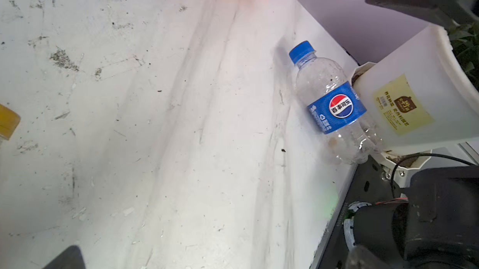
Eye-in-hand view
Question: If the potted plant were pushed directly toward the centre of the photo, which way would it move in the image, right or left?
Answer: Left

Question: If this image were spun half a turn, would the gripper appear left of the potted plant?
Answer: No

